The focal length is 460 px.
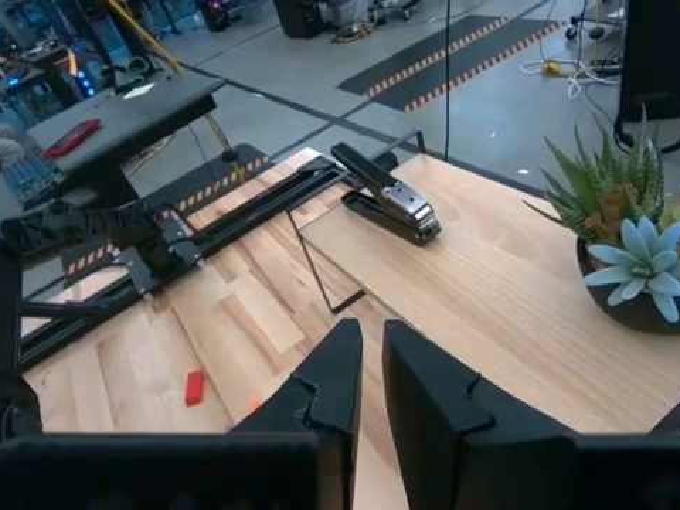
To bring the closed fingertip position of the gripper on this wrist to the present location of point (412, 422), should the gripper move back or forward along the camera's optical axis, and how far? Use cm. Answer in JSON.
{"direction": "back", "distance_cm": 2.6}

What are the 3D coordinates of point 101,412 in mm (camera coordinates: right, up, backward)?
(-331, -219, -626)

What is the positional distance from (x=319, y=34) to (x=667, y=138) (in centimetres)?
393.6

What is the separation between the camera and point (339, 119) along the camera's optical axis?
3.296 metres

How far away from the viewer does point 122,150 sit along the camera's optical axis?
112.6 centimetres

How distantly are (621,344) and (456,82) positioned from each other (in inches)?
127.66

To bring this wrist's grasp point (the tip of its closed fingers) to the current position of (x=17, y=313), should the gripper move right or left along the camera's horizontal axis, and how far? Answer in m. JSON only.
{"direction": "left", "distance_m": 0.272}

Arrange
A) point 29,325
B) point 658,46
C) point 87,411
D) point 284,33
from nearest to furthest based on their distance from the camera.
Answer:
point 87,411, point 29,325, point 658,46, point 284,33

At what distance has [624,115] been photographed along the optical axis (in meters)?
2.150

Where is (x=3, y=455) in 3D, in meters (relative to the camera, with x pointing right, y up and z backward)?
(-0.026, -0.015, -0.035)

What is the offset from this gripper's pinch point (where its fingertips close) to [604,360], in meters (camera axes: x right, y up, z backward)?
(0.175, -0.054, -0.211)

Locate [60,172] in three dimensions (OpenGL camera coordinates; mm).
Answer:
(-700, 208, -1134)

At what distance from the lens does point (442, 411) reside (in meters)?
0.069

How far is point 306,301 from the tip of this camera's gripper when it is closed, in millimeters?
576

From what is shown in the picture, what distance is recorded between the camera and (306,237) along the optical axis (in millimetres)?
544

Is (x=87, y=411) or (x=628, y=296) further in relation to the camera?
(x=87, y=411)

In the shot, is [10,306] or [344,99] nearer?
[10,306]

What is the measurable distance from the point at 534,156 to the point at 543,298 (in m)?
2.155

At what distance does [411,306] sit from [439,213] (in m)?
0.136

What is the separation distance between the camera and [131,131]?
1.123 metres

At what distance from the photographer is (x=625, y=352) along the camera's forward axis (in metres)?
0.320

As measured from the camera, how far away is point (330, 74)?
411.3cm

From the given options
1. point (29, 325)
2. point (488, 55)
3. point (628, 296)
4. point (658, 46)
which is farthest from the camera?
point (488, 55)

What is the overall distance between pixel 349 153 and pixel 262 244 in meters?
0.370

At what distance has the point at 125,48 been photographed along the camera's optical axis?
148.6 cm

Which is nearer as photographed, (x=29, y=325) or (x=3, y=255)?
(x=3, y=255)

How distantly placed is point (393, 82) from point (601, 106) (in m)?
1.561
